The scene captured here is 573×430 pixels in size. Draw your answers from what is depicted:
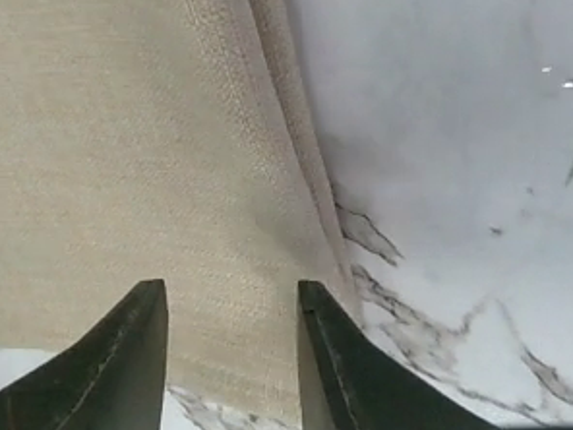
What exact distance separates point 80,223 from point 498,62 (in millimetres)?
112

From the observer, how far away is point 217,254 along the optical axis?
186 mm

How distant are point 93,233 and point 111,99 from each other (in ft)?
0.147

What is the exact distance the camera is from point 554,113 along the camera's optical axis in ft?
0.460

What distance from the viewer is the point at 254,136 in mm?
157

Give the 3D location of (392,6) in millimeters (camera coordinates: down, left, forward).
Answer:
(-37, -19, 135)

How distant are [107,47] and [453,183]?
3.02 inches

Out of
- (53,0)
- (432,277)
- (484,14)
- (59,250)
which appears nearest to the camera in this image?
(484,14)

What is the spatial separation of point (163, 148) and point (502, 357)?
0.097 meters

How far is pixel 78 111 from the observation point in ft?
0.558

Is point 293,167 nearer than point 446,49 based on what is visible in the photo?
No

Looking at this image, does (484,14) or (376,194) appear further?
(376,194)

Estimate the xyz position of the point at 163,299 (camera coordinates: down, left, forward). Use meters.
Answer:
(0.016, 0.023, 0.142)

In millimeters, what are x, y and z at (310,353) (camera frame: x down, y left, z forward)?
(20, -3, 108)

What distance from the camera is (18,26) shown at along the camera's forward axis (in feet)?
0.522

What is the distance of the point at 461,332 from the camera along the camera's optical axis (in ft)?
0.614

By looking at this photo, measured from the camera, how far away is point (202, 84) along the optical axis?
0.499 ft

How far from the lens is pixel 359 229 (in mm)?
174

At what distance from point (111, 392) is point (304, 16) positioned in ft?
0.259

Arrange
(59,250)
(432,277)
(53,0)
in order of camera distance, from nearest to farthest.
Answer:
(53,0) < (432,277) < (59,250)

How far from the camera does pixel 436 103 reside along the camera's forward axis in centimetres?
14.6

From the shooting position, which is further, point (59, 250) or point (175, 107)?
point (59, 250)

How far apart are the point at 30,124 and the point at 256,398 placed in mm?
101
